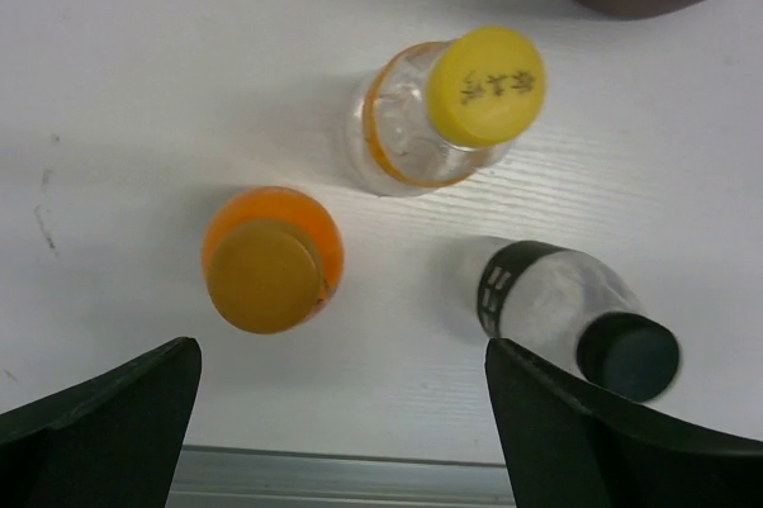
Question: Camera's view: is leftward or rightward the way to push the yellow cap @ <486, 91> so it ends up touching the orange bottle @ <271, 246>?
A. leftward
B. rightward
Answer: A

Question: If a sideways scanning beam hits the yellow cap @ <486, 91> after the orange bottle @ <271, 246>, is it travelling toward the left or right?
A. left
B. right
Answer: B

Question: Tearing strips off a print of this image starting at its bottom, which of the yellow cap @ <486, 91> or the orange bottle @ <271, 246> is torn away first?
A. the orange bottle
B. the yellow cap
Answer: A

